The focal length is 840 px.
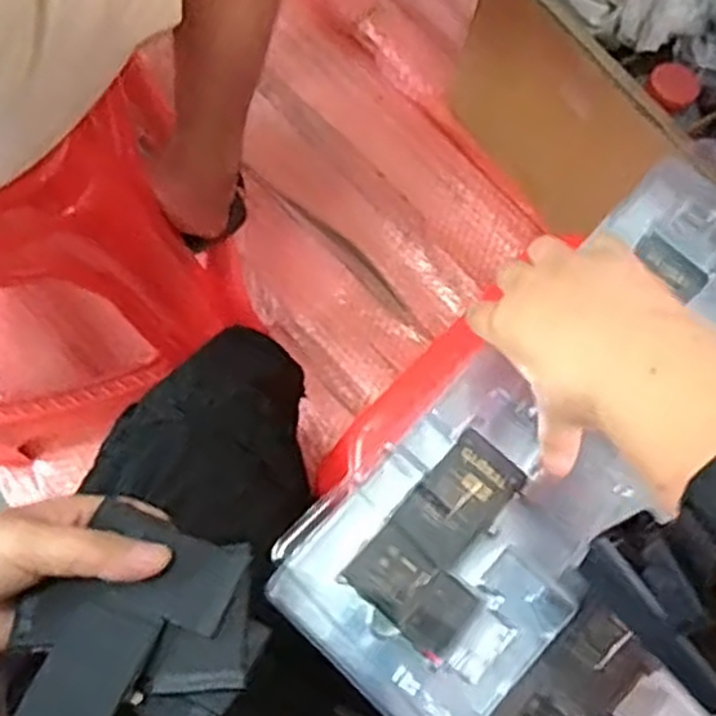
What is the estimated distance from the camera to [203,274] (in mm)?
862

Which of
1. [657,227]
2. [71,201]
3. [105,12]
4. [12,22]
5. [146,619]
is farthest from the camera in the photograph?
[71,201]

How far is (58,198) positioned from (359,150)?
57.2cm

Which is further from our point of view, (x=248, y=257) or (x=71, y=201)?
(x=248, y=257)

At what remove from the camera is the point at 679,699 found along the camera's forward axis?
410 millimetres

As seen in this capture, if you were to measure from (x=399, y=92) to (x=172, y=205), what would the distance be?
0.478 m

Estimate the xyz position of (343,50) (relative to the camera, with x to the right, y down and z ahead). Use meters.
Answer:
(-0.020, -0.426, 1.183)

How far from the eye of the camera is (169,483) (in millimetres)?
512

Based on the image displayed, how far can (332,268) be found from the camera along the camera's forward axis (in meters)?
1.118

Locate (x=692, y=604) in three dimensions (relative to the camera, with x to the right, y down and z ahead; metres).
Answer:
(0.110, 0.081, 0.275)

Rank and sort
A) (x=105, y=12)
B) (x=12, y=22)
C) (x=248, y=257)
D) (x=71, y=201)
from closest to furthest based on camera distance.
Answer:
(x=12, y=22) → (x=105, y=12) → (x=71, y=201) → (x=248, y=257)

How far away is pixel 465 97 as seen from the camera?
1.037 m

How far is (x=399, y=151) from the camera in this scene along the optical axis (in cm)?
114.9

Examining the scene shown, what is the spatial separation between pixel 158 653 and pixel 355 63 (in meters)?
0.990

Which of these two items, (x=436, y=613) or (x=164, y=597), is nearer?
(x=164, y=597)

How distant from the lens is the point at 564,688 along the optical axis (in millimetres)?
412

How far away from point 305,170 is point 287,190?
3.7 cm

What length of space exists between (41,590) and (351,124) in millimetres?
920

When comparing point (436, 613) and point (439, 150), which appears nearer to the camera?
point (436, 613)

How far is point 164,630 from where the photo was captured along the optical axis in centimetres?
34.8

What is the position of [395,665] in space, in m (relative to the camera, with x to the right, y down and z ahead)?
(0.019, 0.155, 0.420)

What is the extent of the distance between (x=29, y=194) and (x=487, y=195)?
0.622 m

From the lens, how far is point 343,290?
1.101 meters
